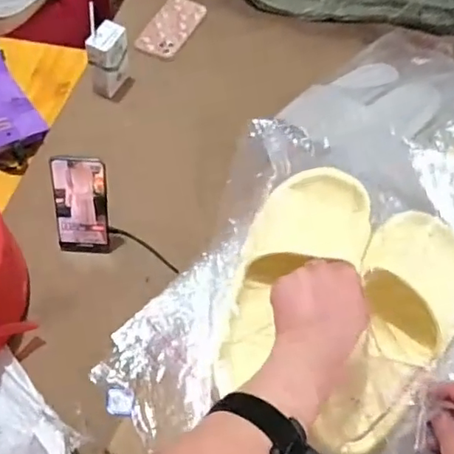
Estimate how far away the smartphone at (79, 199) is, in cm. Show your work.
Edges: (76, 158), (82, 251)
True size parallel to the image plane ≈ 13.5 cm
Apparent size = sqrt((82 - 76)^2 + (251 - 158)^2) = 93 px
Focal length ≈ 570 px
Distance from the camera = focal length * true size / apparent size = 570 * 13.5 / 93 = 82.7 cm
